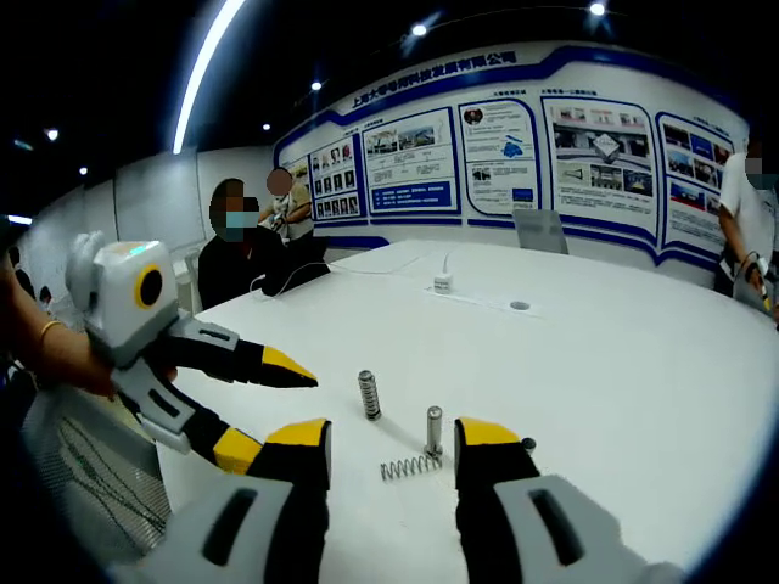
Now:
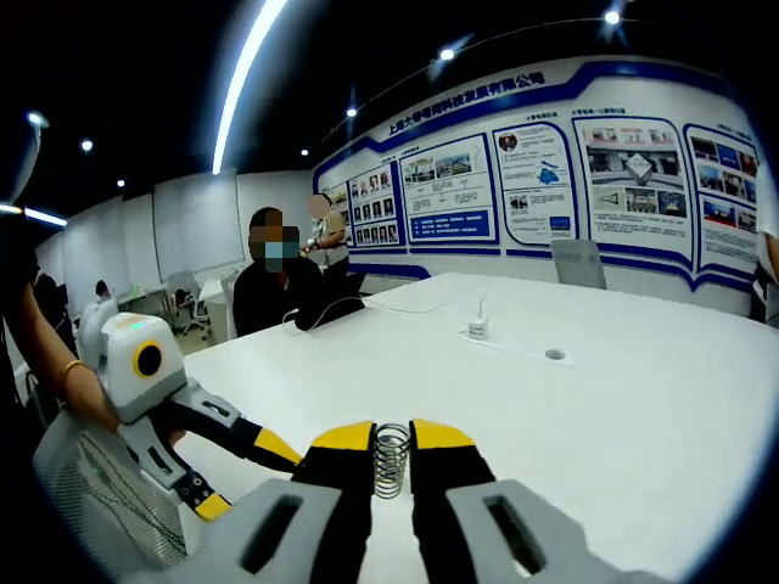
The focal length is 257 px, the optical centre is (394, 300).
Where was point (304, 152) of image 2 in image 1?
[266, 127]
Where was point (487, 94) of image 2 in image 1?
[456, 70]
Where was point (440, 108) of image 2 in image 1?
[406, 82]
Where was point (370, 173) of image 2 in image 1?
[332, 146]
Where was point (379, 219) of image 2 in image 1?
[340, 191]
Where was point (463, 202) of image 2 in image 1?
[424, 173]
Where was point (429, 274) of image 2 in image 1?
[390, 243]
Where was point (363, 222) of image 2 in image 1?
[324, 194]
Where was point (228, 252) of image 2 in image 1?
[190, 232]
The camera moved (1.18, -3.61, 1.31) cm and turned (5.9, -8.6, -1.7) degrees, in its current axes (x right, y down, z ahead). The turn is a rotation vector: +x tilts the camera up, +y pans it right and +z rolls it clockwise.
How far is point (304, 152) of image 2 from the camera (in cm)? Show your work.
Same point in image 1: (266, 127)
Lens distortion: too large to triangulate
Estimated depth ≈ 368.1 cm
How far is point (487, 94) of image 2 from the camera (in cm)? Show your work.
Same point in image 1: (456, 70)
Lens distortion: too large to triangulate
Estimated depth ≈ 168.5 cm
